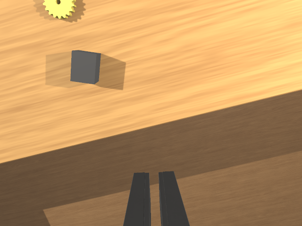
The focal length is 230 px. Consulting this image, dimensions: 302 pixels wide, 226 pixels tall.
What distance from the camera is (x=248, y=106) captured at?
97.7cm

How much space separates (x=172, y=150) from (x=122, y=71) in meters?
0.754

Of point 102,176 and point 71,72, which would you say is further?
point 102,176

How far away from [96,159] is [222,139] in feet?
1.878

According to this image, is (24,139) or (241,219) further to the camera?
(241,219)

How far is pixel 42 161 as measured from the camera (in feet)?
3.433

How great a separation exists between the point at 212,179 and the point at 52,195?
2.508ft

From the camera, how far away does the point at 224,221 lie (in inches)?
45.25

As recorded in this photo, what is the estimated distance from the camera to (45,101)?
34.1 cm

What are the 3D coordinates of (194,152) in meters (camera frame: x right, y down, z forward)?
(0.197, 0.180, 1.038)

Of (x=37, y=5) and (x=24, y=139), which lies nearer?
(x=37, y=5)

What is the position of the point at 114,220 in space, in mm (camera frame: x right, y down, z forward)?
(-182, 538, 1144)

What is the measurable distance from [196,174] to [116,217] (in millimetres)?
455

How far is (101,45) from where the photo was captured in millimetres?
319

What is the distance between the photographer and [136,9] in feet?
1.004

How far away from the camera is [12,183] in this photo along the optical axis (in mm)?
1079

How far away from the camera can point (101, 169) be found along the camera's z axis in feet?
3.479
